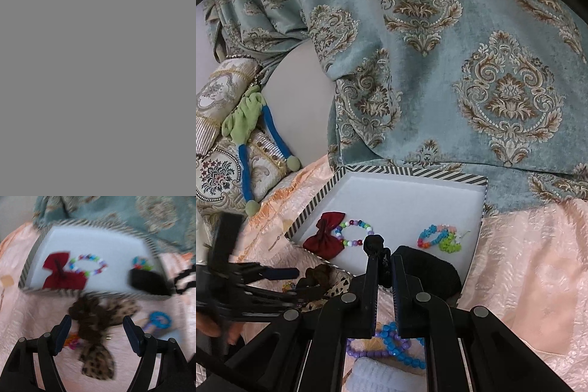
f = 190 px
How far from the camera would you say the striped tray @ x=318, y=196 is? 39.1 centimeters from the camera.
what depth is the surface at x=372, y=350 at 16.6 centimeters, roughly.
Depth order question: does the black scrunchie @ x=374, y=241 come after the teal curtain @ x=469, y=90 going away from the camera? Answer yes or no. No.
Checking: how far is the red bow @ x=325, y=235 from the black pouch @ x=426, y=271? They're about 20.3 centimeters apart.
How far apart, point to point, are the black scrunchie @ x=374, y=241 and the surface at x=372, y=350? Best guess: 15.7 centimeters.
